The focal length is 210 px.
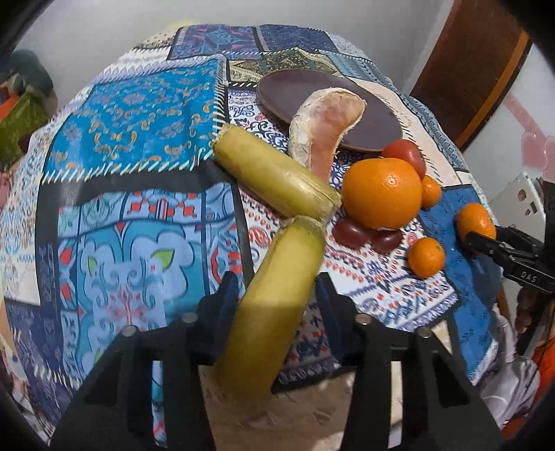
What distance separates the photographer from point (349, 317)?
0.253ft

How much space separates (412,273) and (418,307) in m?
0.032

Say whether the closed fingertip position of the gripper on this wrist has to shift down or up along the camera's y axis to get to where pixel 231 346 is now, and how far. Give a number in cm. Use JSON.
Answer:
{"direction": "down", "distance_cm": 2.4}

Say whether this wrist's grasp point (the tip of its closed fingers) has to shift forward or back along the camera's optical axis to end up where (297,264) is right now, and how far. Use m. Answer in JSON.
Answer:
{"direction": "back", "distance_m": 0.021}

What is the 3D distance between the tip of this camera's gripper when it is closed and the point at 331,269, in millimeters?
39

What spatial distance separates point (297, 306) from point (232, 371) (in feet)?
0.156

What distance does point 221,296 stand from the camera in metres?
0.093

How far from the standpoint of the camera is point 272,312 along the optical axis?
9.6 centimetres

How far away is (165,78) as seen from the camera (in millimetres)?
252

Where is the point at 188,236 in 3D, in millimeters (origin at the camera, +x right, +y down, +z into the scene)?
(-63, 9, 141)

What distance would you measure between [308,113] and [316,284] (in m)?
0.135

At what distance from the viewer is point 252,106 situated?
221mm

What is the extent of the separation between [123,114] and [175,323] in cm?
23.7

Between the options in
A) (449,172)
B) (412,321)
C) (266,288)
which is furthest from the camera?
(449,172)

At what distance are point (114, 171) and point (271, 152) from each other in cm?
14.7

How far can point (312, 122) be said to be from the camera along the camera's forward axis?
0.531 feet

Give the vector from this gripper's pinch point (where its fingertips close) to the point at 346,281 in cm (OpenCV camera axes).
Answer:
(4.6, 0.5, 0.7)

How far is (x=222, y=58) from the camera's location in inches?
11.60

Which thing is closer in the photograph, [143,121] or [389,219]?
[389,219]

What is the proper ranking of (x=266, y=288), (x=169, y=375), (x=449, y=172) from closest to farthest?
(x=169, y=375), (x=266, y=288), (x=449, y=172)

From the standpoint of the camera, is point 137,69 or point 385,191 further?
point 137,69

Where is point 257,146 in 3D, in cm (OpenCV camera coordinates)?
(-1.5, -5.7, 15.1)

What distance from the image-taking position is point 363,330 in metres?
0.068

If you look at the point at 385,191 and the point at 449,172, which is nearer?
the point at 385,191

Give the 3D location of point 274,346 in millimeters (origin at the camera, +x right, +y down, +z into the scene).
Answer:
(-2, 59, 92)

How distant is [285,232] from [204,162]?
0.100m

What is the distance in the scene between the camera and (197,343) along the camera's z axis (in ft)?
0.210
